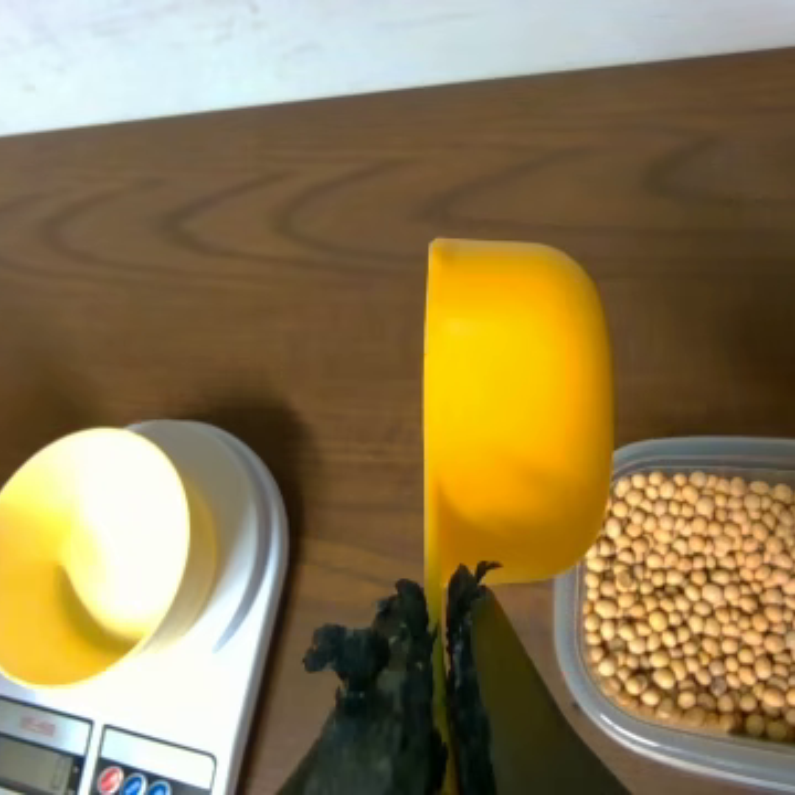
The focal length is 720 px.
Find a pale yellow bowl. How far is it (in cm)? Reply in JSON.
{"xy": [82, 550], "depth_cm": 37.2}
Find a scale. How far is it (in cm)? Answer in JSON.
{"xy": [138, 732], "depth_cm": 35.0}
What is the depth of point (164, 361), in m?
0.46
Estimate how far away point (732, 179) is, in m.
0.41
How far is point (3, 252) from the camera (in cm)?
55.0
